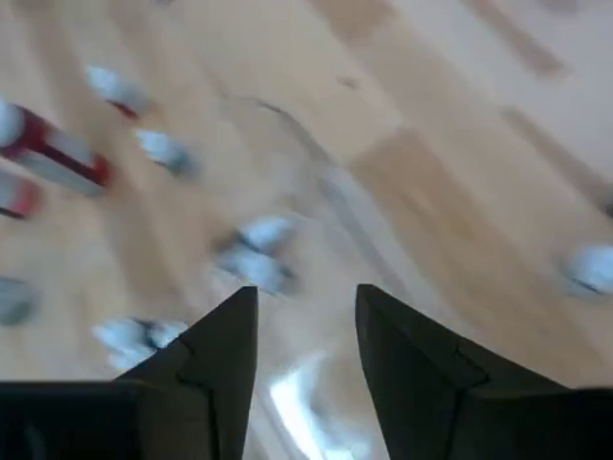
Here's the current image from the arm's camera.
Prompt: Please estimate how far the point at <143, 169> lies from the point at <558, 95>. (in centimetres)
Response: 27.8

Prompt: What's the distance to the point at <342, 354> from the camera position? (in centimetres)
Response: 23.6

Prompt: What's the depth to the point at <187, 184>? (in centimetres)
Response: 29.2

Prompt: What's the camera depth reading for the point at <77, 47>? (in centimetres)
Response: 36.1

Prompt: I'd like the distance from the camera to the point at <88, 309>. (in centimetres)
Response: 28.3

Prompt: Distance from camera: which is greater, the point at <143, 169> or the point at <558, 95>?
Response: point at <143, 169>

